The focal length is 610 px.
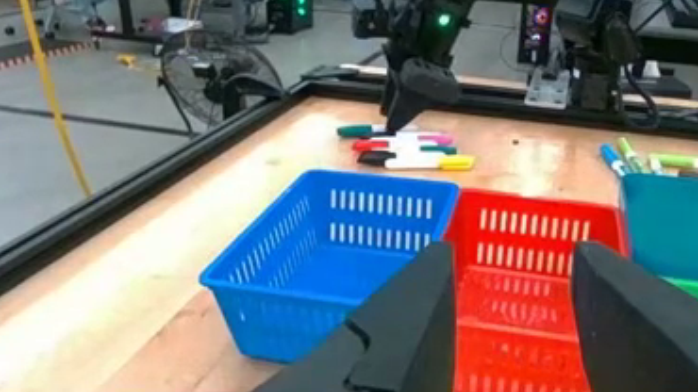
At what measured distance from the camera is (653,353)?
0.225 ft

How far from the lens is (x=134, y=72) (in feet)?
13.05

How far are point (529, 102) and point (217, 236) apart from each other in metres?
0.42

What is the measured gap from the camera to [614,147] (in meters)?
0.64

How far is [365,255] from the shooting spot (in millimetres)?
452

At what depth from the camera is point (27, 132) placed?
10.009 ft

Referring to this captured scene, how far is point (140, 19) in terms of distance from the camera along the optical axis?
14.801ft

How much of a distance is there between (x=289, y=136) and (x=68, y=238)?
10.42 inches

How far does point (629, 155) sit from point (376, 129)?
280 millimetres

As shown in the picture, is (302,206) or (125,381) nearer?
(125,381)

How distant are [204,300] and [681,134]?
1.831ft

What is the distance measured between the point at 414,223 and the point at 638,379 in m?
0.36

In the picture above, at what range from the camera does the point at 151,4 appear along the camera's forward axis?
4.54 m

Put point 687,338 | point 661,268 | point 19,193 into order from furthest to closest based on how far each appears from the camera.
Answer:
point 19,193 > point 661,268 > point 687,338

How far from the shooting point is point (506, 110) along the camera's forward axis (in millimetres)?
735

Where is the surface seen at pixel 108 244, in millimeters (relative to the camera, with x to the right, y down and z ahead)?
(-173, 34, 486)

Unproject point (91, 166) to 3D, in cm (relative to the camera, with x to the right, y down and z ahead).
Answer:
(-102.4, -12.6, 267.1)

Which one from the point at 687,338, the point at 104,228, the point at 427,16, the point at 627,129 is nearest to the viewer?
the point at 687,338

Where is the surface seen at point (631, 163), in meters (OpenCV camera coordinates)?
(0.290, -0.033, 0.592)

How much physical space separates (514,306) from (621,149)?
1.073 feet

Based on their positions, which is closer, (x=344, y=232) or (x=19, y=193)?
(x=344, y=232)

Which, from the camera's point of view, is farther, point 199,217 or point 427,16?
point 427,16

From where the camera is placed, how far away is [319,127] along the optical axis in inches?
28.09
